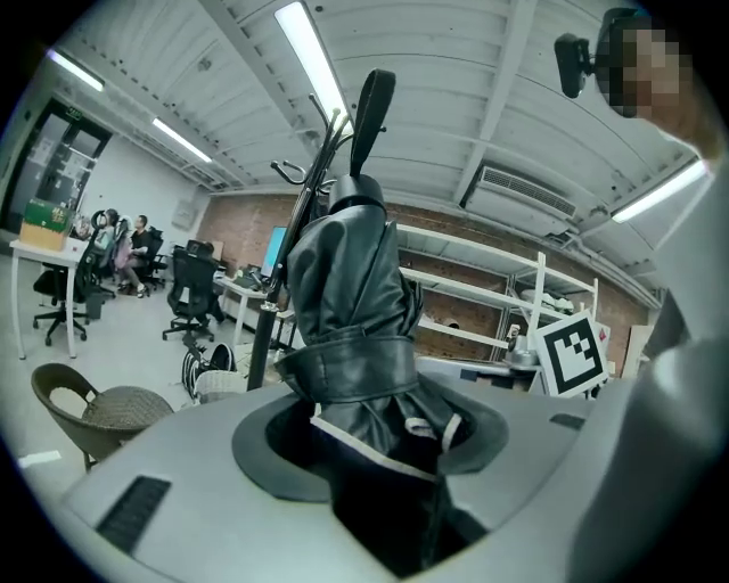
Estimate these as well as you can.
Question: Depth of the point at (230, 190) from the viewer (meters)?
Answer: 2.926 meters.

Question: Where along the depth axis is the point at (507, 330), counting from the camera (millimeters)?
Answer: 1784 millimeters.

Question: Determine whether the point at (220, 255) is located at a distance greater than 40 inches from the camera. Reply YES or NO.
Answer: YES.

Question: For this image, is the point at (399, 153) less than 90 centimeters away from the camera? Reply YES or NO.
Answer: NO.

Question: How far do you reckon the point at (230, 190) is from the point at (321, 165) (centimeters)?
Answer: 423.3 centimeters.

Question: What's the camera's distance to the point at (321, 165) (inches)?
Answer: 18.3 inches.

